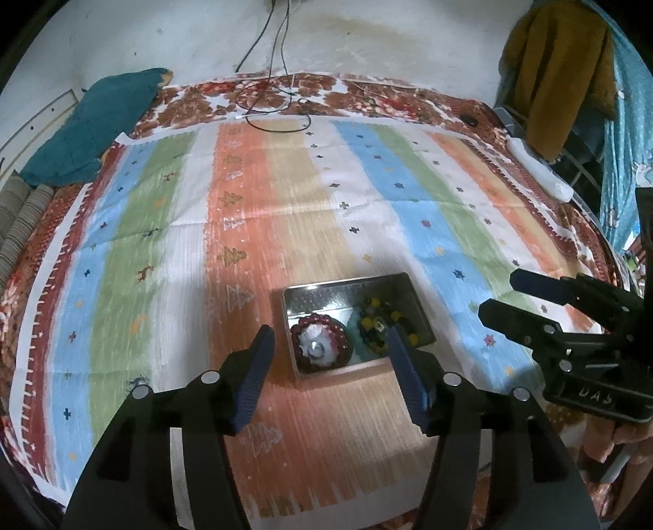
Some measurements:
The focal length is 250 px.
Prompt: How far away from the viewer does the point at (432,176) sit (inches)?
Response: 21.5

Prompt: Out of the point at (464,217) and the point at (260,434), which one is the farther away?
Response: point at (464,217)

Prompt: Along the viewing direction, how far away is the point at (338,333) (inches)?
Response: 11.2

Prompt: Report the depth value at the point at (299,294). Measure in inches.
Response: 9.9

